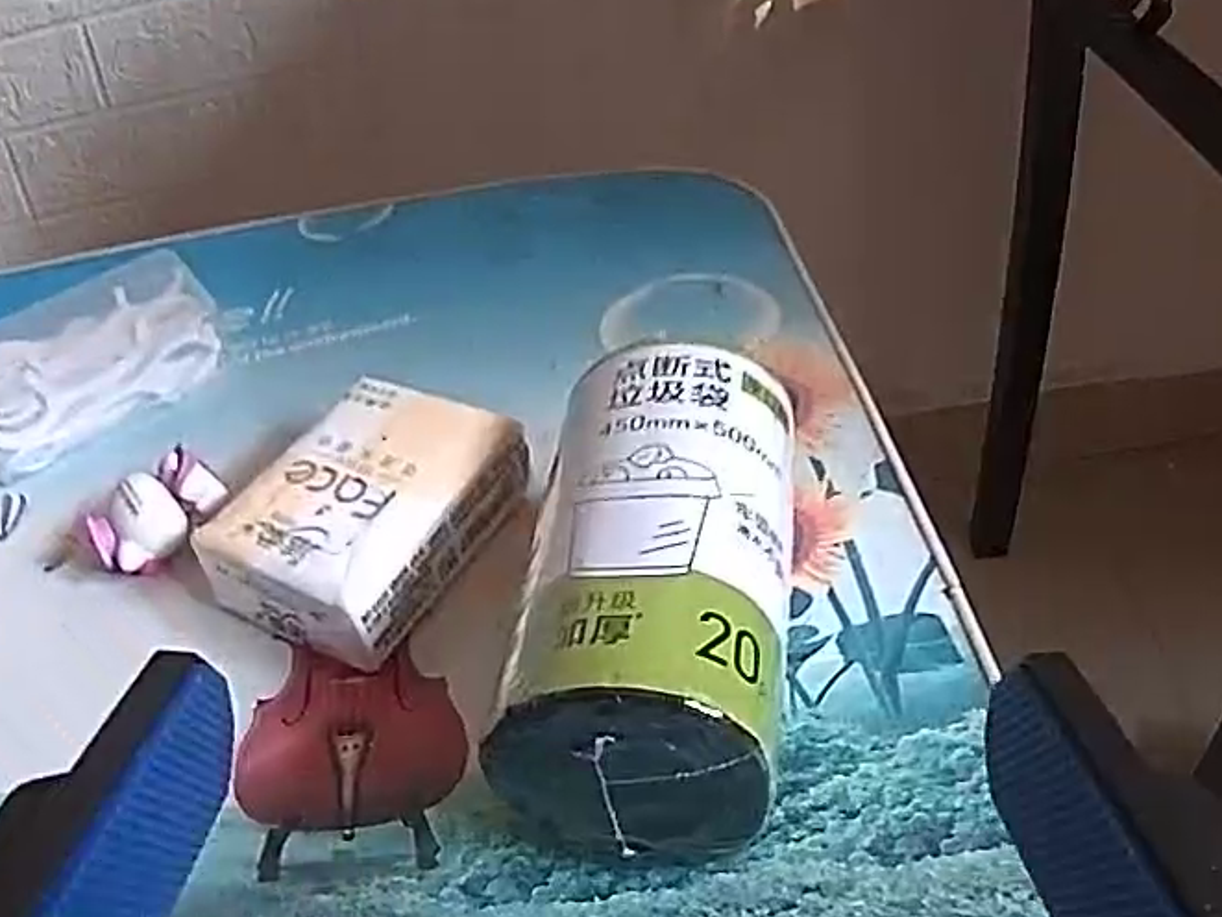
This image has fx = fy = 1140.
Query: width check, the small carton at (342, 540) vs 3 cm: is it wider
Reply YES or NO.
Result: YES
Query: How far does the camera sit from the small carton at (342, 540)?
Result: 22.3 cm from the camera.
